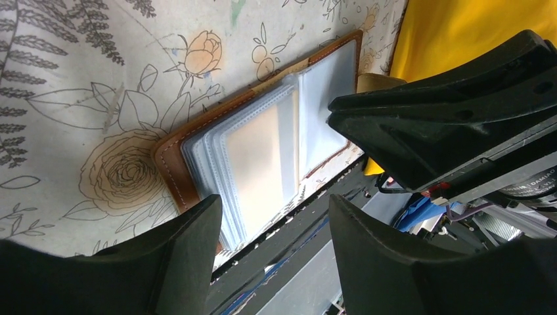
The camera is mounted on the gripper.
The lateral correction needed for the brown cover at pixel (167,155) is to the left.
